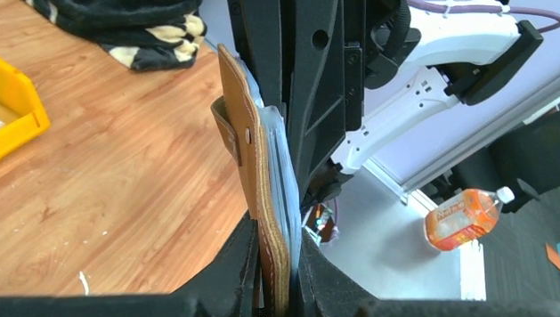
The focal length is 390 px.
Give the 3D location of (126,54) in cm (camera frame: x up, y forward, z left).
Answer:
(18.1, 68.3, 26.8)

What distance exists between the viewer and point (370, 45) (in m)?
0.302

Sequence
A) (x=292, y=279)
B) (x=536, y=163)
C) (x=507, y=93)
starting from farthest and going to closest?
(x=536, y=163) → (x=507, y=93) → (x=292, y=279)

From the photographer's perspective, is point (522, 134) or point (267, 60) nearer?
point (267, 60)

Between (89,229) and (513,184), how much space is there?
7.539ft

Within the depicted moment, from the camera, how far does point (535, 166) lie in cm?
230.5

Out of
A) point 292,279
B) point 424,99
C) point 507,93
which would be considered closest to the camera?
point 292,279

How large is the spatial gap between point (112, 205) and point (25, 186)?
0.341 ft

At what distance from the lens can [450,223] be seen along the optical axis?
2.801 ft

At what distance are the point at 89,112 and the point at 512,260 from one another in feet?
10.721

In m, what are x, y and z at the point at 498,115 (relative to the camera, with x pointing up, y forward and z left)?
(0.089, 0.798, -0.453)

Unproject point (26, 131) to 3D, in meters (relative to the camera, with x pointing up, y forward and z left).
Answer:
(0.033, 0.476, 0.314)

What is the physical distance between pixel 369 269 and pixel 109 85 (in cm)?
57.3

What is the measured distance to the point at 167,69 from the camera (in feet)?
2.418

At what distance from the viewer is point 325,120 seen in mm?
215

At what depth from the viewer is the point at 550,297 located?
294.0 centimetres

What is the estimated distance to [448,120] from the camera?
0.843m

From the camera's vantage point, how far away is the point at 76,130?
555 millimetres

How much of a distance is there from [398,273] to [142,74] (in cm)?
62.6

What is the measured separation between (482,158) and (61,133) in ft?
8.449

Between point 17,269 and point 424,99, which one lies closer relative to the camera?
point 17,269

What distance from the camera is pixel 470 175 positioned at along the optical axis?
2.263m

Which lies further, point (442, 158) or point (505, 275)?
point (505, 275)
